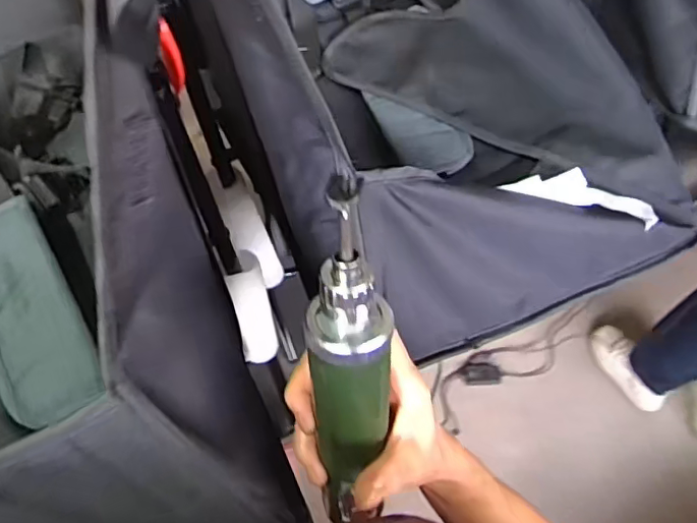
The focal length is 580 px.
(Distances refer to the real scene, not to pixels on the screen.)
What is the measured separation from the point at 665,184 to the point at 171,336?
0.446 meters

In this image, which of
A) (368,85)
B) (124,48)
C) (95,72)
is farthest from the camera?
(368,85)

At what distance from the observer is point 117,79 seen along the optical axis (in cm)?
21.2

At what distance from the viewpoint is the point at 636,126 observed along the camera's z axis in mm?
531

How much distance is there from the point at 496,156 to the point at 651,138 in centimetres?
14.3

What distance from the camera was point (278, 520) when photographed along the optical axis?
334mm

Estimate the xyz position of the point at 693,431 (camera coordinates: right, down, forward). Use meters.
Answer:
(0.957, 0.473, 1.585)

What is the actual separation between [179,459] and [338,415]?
0.084m

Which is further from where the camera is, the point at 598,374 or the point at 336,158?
the point at 598,374

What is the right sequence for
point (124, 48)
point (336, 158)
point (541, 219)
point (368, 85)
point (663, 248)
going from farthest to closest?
1. point (368, 85)
2. point (663, 248)
3. point (541, 219)
4. point (336, 158)
5. point (124, 48)

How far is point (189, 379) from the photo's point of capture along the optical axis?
31.8 cm

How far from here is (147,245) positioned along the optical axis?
26.6 cm

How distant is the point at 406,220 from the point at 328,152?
71 mm

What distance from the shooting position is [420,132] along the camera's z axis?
1.790ft

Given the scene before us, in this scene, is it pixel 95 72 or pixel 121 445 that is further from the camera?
pixel 121 445

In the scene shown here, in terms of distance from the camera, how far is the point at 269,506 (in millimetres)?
334

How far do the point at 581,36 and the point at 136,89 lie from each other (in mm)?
467

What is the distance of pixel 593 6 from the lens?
57.4 cm

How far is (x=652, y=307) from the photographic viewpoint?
1869mm

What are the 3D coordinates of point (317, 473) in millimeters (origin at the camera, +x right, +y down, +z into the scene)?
(-18, 124, 340)

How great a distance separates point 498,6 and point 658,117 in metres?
0.195

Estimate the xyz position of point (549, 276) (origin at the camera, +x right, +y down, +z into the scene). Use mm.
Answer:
(157, 11, 447)
